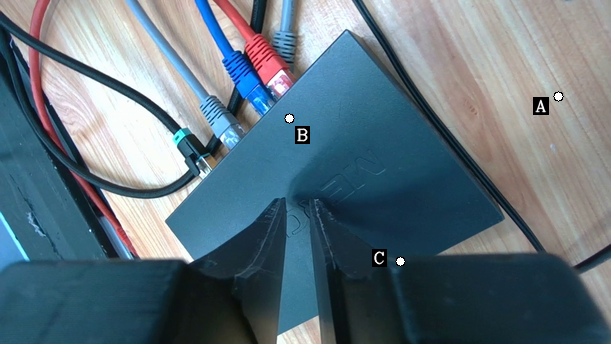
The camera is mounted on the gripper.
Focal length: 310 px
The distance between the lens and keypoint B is fourteen centimetres.
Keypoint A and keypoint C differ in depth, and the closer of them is keypoint C.
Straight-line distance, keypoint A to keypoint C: fourteen centimetres.
